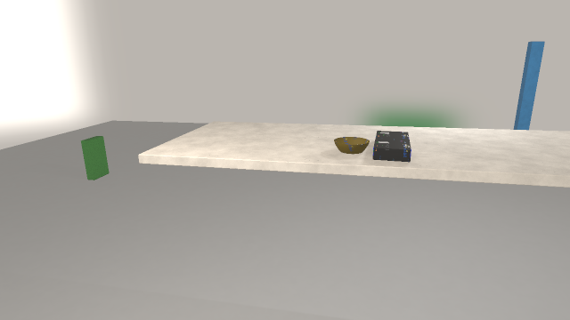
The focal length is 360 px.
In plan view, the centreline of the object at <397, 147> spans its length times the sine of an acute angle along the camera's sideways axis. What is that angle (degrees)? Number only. 16
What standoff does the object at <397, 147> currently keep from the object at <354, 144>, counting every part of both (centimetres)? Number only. 1.5
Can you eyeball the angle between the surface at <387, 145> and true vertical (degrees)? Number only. 88
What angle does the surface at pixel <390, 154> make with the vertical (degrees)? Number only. 0
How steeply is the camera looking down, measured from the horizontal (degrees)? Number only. 16
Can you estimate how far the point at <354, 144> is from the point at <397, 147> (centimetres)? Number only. 16.3
